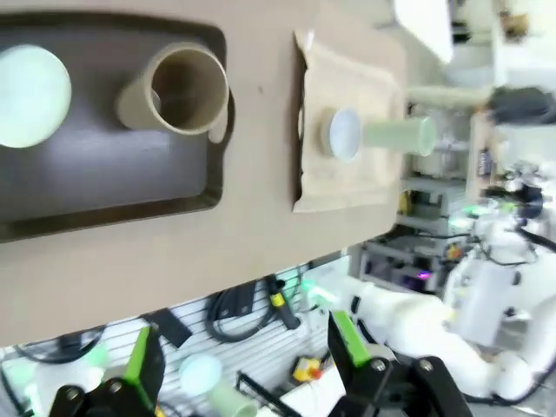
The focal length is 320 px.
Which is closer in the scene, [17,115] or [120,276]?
[17,115]

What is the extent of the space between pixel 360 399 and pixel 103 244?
0.418 meters

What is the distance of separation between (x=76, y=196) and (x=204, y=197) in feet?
0.650

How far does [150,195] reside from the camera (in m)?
0.435

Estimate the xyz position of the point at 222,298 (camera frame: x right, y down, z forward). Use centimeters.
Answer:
(-11.6, 19.9, 73.0)

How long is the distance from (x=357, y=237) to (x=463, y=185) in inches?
68.92

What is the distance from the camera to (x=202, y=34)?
0.420 metres

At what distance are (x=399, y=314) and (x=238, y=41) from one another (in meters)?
0.747

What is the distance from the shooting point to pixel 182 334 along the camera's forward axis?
669mm

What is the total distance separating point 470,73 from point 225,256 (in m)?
3.815

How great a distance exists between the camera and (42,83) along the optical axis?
0.885 feet

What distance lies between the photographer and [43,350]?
17.20 inches

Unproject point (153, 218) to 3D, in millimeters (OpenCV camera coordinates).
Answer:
(-165, 5, 421)

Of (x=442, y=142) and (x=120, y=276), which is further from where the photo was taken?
(x=442, y=142)

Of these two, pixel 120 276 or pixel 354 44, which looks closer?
pixel 120 276

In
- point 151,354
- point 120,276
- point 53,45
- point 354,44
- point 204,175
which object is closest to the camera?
point 151,354

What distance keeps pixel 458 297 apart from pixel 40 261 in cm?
258.2

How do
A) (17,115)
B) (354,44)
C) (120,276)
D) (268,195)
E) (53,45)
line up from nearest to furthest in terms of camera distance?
(17,115) < (53,45) < (120,276) < (268,195) < (354,44)

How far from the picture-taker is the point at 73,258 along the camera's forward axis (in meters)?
0.374

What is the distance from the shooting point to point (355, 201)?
31.26 inches

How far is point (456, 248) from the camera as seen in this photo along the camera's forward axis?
2089 mm

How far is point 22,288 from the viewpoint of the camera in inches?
12.80

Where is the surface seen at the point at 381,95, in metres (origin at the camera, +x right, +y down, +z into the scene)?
(0.297, -0.323, 0.771)
